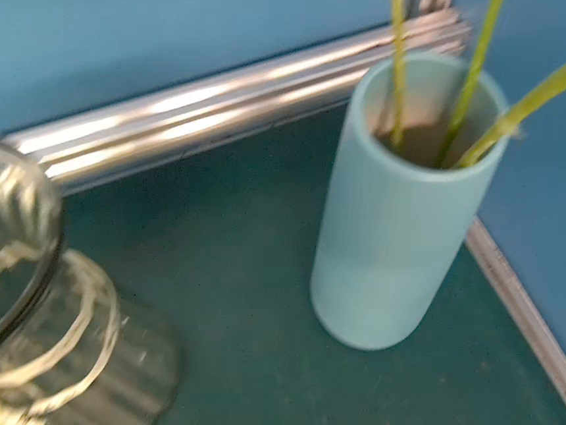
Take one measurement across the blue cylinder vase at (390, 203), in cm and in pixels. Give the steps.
Actual span ≈ 20.3 cm
Opposite edges: (331, 334), (457, 58)
Span in pixels = √((457 − 331)² + (334 − 58)²) = 303 px
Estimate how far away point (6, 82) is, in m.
0.316
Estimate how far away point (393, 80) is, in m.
0.213
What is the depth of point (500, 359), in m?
0.381
